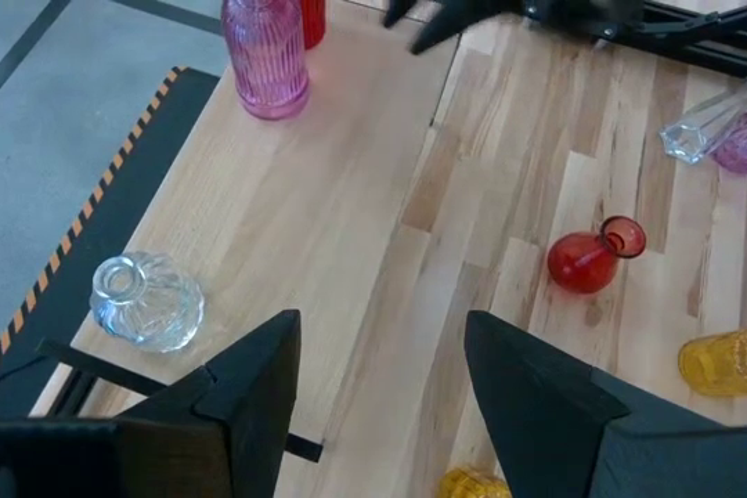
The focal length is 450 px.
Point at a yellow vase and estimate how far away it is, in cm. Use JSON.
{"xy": [731, 364], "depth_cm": 41.4}
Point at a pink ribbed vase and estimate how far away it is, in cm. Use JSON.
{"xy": [260, 21], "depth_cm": 31.7}
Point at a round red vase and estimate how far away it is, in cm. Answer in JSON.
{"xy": [587, 253], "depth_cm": 45.0}
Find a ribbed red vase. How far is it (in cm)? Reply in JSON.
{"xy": [316, 36], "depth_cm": 42.0}
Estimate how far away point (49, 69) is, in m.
1.619
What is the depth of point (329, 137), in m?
0.395
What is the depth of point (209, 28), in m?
1.696
